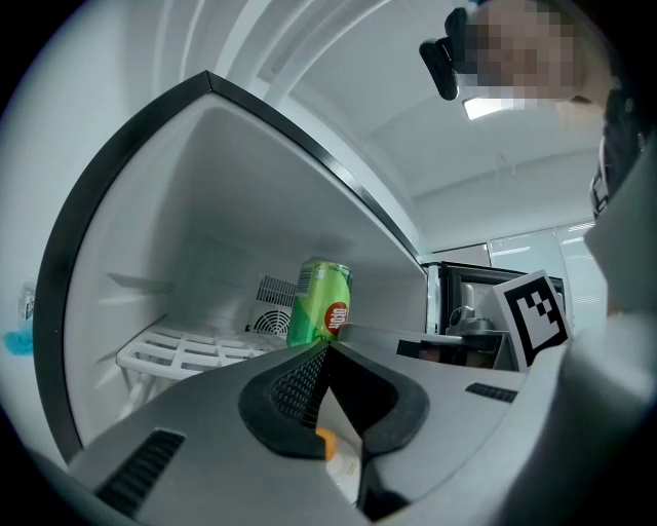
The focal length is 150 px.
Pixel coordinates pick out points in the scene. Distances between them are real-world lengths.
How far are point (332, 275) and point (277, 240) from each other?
0.357ft

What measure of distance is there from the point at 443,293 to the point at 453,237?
2.402 metres

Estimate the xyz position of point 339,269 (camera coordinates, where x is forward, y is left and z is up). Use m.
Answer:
(0.166, -0.012, -0.006)

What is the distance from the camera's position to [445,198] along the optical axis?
6.805ft

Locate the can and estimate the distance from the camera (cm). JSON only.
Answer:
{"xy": [320, 303], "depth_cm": 15.1}

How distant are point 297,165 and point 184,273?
221 mm

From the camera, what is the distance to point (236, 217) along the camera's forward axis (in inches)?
6.46

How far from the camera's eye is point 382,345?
0.108m

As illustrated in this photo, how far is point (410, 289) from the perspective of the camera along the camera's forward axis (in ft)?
0.939

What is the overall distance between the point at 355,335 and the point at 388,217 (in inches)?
5.32

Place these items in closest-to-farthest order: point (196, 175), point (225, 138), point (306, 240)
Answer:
point (225, 138) < point (196, 175) < point (306, 240)

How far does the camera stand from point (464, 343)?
0.271 ft

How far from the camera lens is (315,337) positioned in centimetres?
14.6

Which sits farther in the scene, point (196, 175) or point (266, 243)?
point (266, 243)

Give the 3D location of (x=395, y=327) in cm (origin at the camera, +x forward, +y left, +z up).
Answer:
(28.2, -13.5, -12.6)

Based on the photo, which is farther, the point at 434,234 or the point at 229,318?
the point at 434,234

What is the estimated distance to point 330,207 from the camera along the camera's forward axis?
0.455ft

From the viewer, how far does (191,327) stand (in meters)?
0.174
